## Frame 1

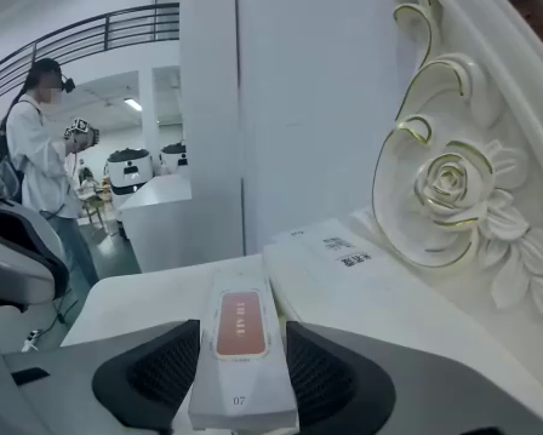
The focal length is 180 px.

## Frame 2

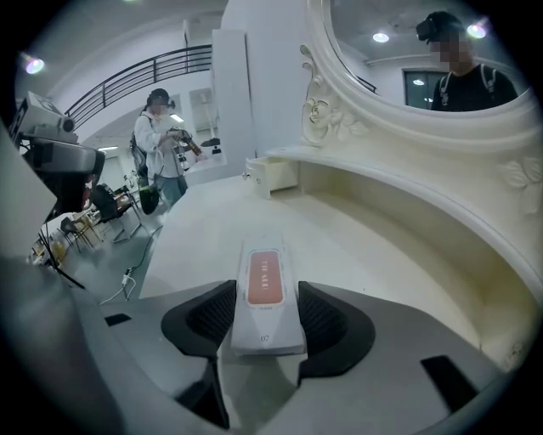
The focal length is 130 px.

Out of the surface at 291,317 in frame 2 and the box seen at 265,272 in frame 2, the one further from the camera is the box seen at 265,272 in frame 2.
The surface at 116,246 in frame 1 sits 176.1 centimetres from the camera.
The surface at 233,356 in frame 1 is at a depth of 8.3 centimetres.
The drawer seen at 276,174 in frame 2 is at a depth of 26.7 centimetres.
